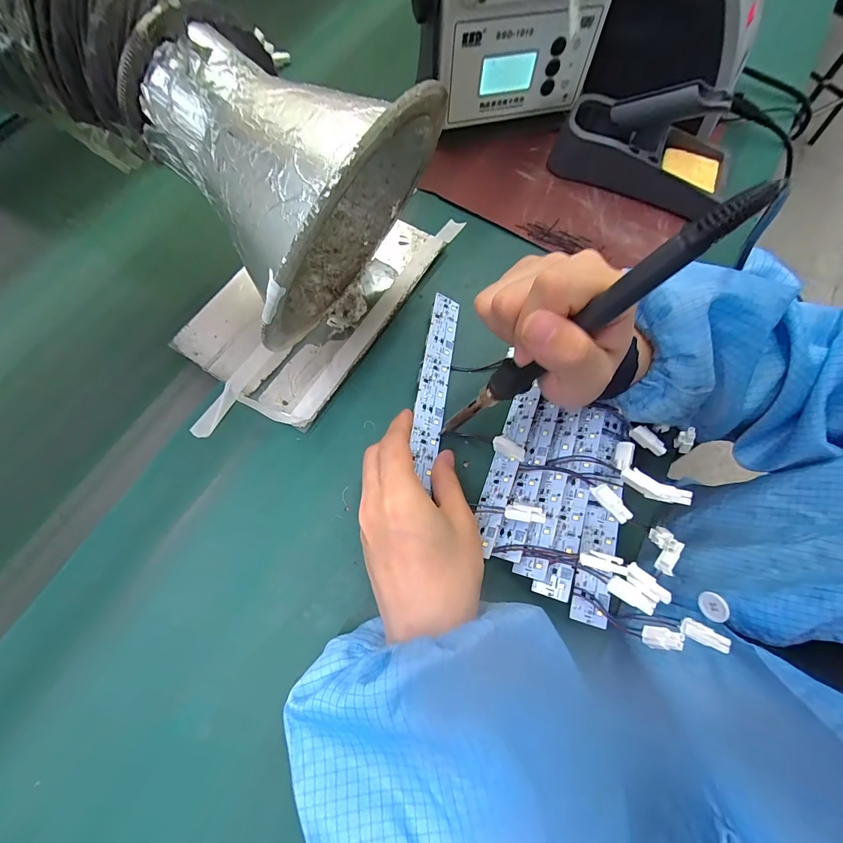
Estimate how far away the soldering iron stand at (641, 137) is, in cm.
37.7
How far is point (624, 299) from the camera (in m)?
0.20
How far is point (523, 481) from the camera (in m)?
0.28
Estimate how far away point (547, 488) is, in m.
0.28
